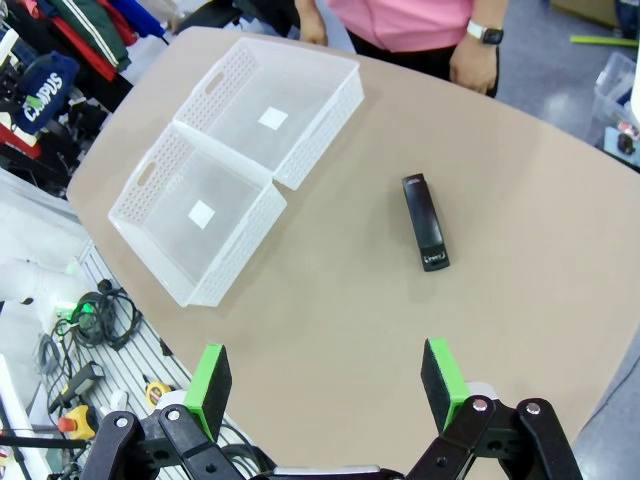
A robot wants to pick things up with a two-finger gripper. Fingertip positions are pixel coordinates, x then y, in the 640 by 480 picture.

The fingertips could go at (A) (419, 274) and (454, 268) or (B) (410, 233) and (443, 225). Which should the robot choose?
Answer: B

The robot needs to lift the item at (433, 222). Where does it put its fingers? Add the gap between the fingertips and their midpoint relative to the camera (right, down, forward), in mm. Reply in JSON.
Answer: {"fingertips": [[406, 229], [445, 219]], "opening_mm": 51, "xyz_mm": [131, -28, 440]}

